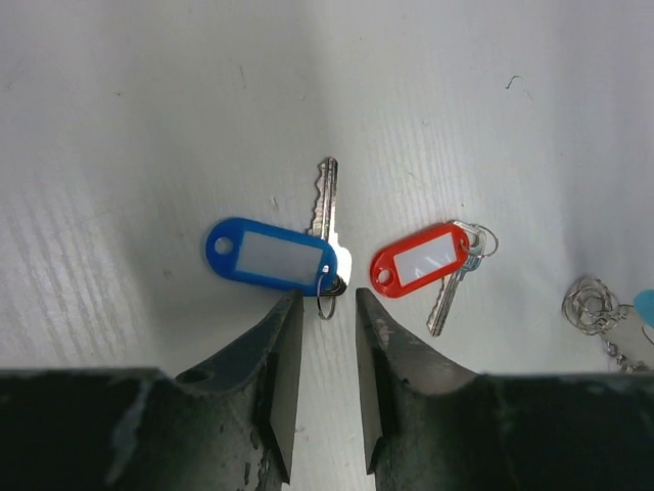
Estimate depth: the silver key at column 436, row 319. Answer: 17.8 cm
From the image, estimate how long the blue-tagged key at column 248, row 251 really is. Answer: 4.8 cm
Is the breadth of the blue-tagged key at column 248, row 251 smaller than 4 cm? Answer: Yes
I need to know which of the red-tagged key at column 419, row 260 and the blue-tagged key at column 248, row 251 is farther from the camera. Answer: The red-tagged key
